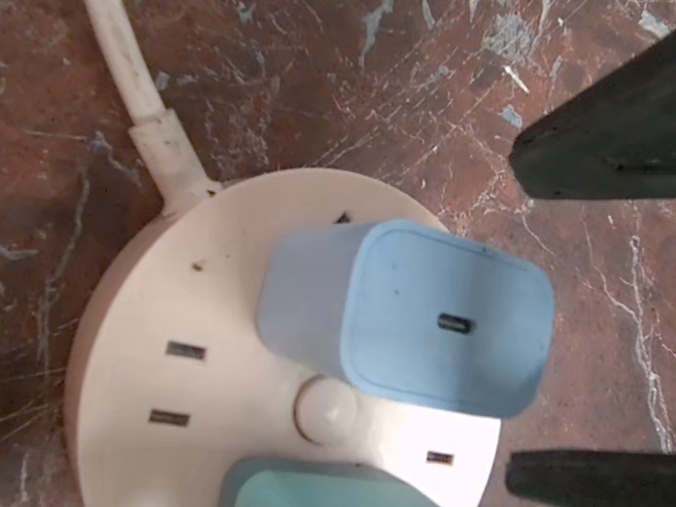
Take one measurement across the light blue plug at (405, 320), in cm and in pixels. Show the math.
Physical size ≈ 2.7 cm
Edges: (384, 398), (432, 228)
Size in the image = √((432 − 384)² + (398 − 228)²) = 177 px
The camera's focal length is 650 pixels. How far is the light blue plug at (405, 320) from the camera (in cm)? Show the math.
Distance from the camera = focal length × physical size ÷ size in the image = 650 × 2.7 ÷ 177 = 9.9 cm
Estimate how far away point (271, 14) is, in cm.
16.7
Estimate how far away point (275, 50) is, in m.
0.168
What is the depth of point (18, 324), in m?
0.140
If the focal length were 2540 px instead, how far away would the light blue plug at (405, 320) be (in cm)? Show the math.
Distance from the camera = focal length × physical size ÷ size in the image = 2540 × 2.7 ÷ 177 = 38.7 cm
